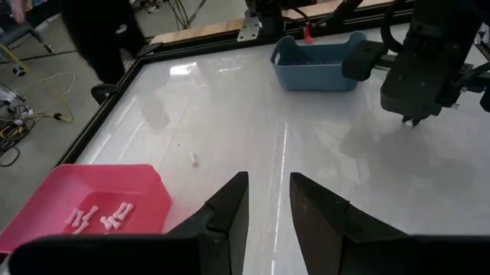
Query: Along the gripper's pointing direction, how far is the fingertip plane from the grey-blue bin at (318, 59)?
Result: 0.409 metres.
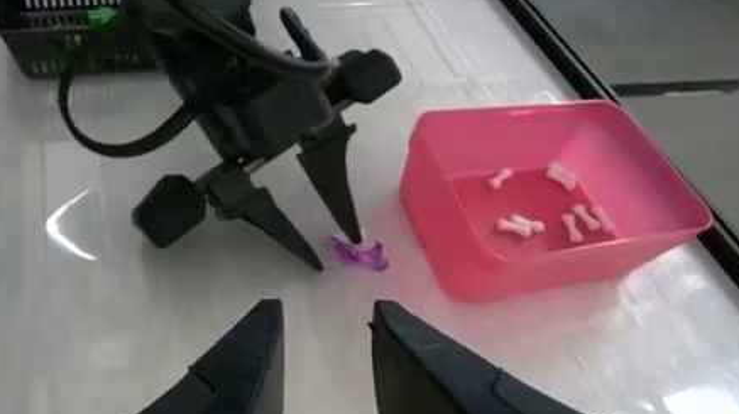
Query: Along the gripper's pointing direction, how far is the fingertip plane from the pink bin at (545, 215)?
Result: 0.317 metres.
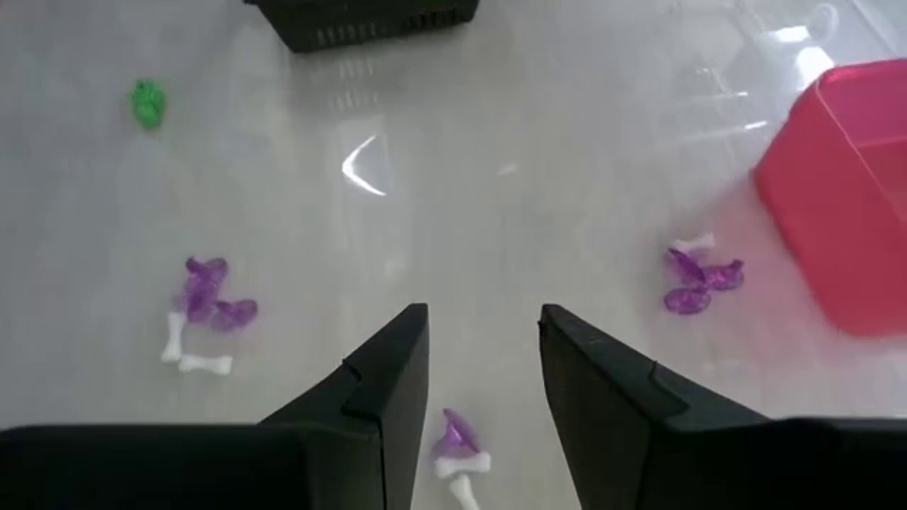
Query: Along the gripper's pointing direction, how far is the fingertip plane from the pink bin at (848, 213)?
Result: 0.106 metres.
